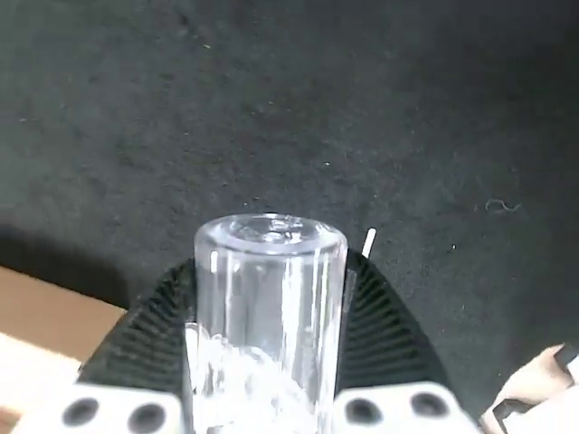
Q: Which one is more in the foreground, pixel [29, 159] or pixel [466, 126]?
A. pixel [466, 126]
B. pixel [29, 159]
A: A
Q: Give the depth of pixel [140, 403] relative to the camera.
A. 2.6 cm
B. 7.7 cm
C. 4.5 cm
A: B
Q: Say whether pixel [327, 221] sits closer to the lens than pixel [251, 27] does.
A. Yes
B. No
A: B
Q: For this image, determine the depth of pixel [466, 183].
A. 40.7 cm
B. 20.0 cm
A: B
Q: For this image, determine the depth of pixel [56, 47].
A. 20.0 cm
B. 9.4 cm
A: A
